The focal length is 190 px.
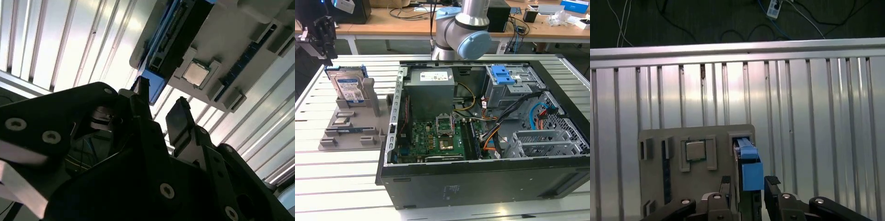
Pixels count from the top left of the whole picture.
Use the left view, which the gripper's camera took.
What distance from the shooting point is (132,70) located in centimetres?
33.2

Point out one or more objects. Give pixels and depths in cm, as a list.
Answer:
- disk (170, 39): 15.5 cm

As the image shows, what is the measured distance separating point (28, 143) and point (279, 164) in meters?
0.514

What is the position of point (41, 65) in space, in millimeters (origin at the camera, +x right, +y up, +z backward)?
(-187, 80, -334)

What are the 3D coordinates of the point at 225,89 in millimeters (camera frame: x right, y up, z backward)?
(126, 35, -305)

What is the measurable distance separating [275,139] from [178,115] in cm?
35.6

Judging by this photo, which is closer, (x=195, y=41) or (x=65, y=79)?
(x=195, y=41)

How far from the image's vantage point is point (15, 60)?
33.2cm

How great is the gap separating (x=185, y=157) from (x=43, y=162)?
7.9cm

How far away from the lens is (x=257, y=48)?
271mm

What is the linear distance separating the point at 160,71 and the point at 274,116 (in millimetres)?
308

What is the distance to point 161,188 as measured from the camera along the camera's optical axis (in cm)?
6.7

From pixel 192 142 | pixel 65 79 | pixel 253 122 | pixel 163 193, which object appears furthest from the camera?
pixel 253 122

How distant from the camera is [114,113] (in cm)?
10.8

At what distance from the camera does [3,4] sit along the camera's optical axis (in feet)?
0.935

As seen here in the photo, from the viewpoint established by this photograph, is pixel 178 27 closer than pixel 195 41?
Yes

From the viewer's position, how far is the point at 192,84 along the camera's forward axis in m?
0.324

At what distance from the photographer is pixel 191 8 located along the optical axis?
0.464 feet
